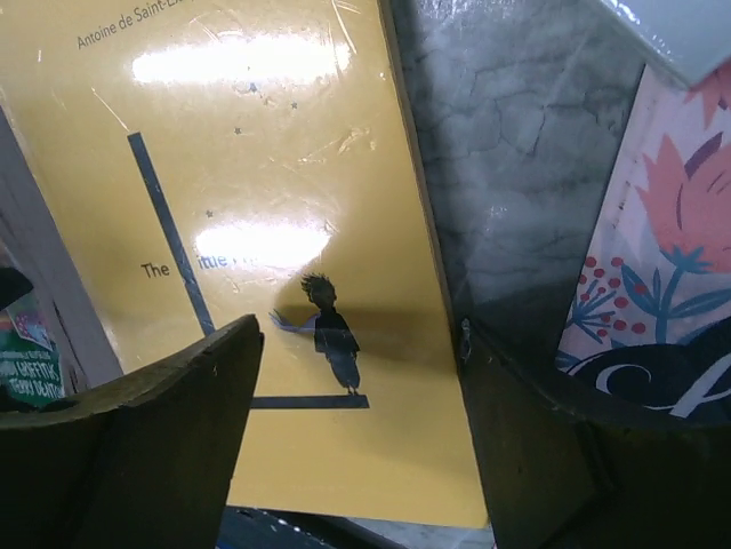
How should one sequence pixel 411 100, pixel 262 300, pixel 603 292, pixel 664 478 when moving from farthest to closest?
pixel 262 300 > pixel 411 100 > pixel 603 292 > pixel 664 478

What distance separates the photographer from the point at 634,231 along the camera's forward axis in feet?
0.31

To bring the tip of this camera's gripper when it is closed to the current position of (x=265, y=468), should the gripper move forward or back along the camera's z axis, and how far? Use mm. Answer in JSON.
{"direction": "forward", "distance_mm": 38}

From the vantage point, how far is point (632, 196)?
0.09 m

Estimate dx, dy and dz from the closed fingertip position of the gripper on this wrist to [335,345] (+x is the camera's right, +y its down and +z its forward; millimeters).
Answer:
(-8, 6, 3)

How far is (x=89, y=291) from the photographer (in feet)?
0.60

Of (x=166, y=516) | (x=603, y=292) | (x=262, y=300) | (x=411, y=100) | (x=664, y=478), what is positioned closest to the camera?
(x=664, y=478)

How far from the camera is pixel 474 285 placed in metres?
0.14

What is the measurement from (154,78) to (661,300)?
152 millimetres

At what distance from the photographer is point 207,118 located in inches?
5.37

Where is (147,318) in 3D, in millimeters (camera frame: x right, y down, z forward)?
(-90, 18, 178)

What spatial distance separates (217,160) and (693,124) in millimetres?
124

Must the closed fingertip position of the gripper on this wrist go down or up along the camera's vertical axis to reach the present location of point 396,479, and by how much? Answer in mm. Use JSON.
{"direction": "down", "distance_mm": 59}

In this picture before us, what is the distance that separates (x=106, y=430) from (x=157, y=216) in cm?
10.9

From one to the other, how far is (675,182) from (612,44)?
38 mm

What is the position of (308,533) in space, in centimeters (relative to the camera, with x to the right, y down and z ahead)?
(-3.7, 14.8, 25.2)

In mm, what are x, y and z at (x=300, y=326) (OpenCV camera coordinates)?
(-25, 19, 154)

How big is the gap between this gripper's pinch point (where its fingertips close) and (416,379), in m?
0.03

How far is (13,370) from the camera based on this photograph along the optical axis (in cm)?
26.7

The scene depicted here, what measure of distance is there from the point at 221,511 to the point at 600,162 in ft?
0.42

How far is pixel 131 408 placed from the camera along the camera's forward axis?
0.07 metres

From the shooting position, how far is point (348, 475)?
0.17 m

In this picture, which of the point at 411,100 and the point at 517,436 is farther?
the point at 411,100

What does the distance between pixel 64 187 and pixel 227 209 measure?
0.07m

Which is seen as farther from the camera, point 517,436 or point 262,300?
point 262,300

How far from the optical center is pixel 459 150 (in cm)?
12.8
